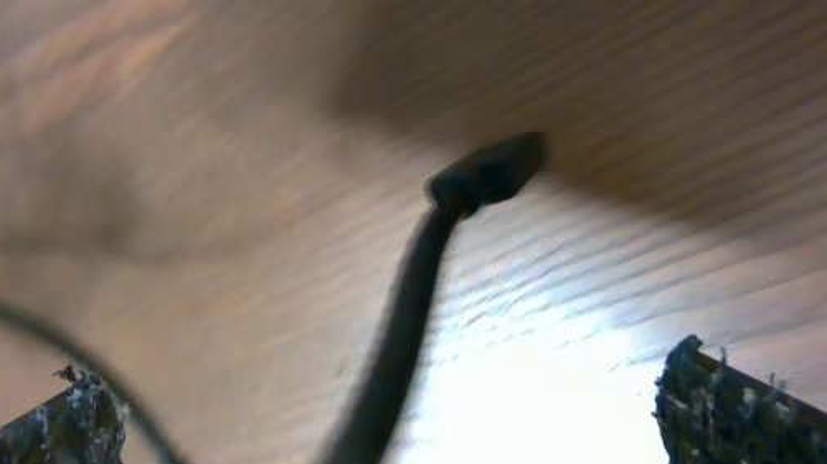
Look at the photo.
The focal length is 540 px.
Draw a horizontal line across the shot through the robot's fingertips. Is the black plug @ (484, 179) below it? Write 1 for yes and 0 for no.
0
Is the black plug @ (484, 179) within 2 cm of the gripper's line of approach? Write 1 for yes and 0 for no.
0
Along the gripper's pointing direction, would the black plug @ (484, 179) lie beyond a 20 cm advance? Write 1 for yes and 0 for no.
0
